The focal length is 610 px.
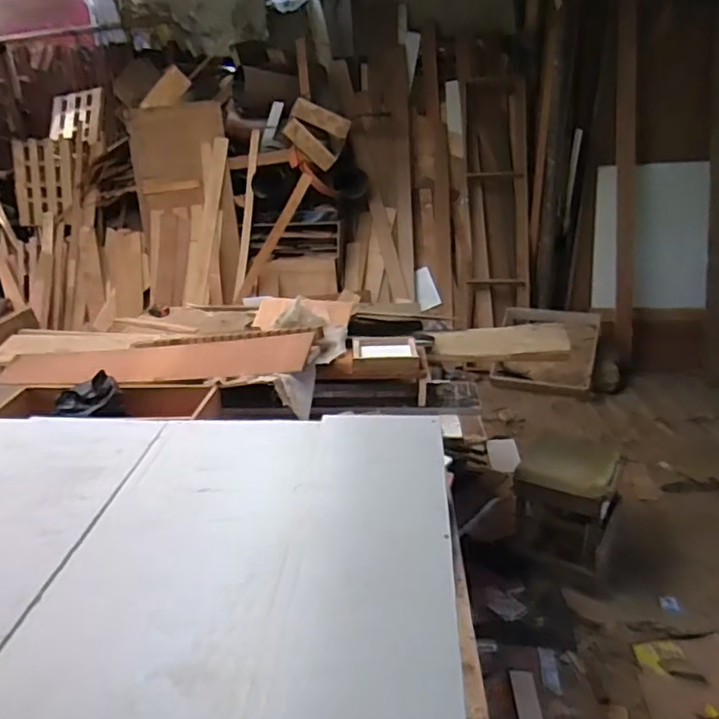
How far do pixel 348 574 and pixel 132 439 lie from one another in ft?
1.151

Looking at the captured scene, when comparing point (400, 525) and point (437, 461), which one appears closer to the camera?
point (400, 525)

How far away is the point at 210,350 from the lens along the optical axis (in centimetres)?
187.2

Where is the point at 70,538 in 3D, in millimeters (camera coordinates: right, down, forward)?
(-268, 166, 564)

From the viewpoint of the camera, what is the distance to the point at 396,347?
1742 mm

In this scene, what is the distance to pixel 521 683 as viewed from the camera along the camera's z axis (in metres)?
1.744

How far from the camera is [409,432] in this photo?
27.06 inches

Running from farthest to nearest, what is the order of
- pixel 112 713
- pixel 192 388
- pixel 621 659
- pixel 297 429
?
pixel 621 659 > pixel 192 388 > pixel 297 429 > pixel 112 713

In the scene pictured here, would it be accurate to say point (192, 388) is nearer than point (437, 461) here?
No

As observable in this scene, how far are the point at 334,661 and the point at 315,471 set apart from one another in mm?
237

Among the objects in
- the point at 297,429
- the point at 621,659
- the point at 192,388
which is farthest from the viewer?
the point at 621,659

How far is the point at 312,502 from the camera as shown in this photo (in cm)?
59.6

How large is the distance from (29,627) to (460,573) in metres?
0.812

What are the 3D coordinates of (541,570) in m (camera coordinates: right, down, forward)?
(0.620, 0.718, 2.068)

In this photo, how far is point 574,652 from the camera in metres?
1.852

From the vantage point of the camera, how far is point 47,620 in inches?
18.65

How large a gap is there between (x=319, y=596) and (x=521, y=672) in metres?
1.568

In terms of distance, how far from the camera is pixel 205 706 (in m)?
0.406

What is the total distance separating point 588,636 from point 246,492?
1.699 m

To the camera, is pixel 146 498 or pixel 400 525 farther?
pixel 146 498

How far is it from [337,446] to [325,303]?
125.8cm

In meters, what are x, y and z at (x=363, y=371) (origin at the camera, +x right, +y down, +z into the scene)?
(0.012, 0.035, 1.694)

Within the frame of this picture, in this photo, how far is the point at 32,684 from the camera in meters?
0.425
